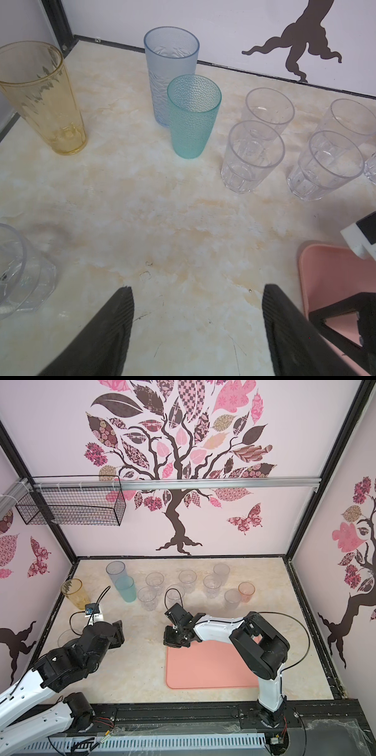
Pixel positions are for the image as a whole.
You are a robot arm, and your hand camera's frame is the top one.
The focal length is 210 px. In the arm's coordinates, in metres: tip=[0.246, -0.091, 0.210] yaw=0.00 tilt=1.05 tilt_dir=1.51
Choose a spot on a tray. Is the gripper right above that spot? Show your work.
Tray: at (325, 270)
Where the gripper would land: (176, 317)
Error right in the picture ≈ 0.217 m
Error up in the picture ≈ 0.054 m
Picture right, in the arm's axes = (cos(yaw), sin(yaw)) = (cos(0.00), sin(0.00)) = (1.000, 0.000)
Picture up, in the arm's axes = (-sin(yaw), cos(yaw)) = (0.000, 1.000)
Move = error right * picture right + error up * picture up = 0.217 * (1.000, 0.000) + 0.054 * (0.000, 1.000) = (0.217, 0.054) m
Goal = tip + move = (0.246, -0.091) + (0.217, 0.054) = (0.463, -0.037) m
Length of the move = sqrt(0.217^2 + 0.054^2) = 0.224 m
Lined up (within 0.02 m)? 0.224 >= 0.02, so no
